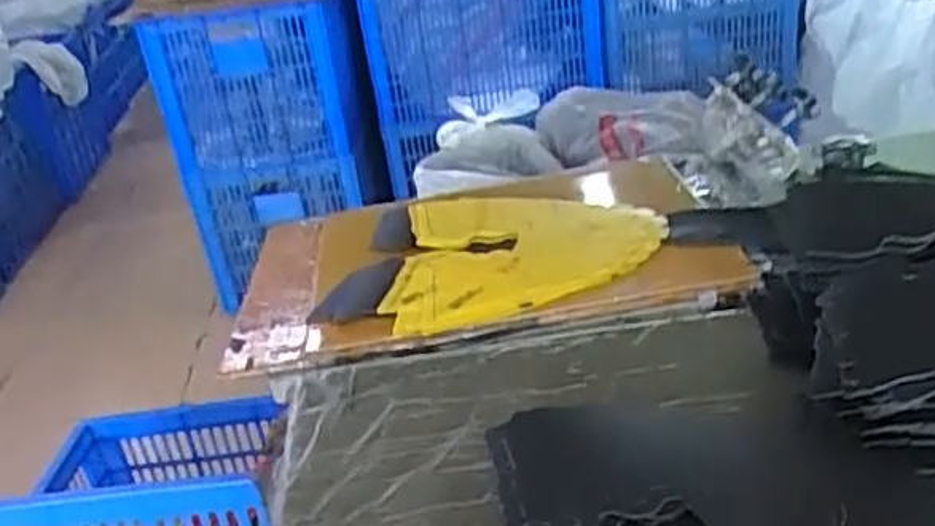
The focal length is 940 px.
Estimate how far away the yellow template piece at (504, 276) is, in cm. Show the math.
Opposite edges: (399, 270), (660, 248)
Real size ≈ 25.4 cm
Apparent size = sqrt((660 - 399)^2 + (270 - 248)^2) = 262 px
Distance from the camera = focal length * real size / apparent size = 940 * 25.4 / 262 = 91.1 cm
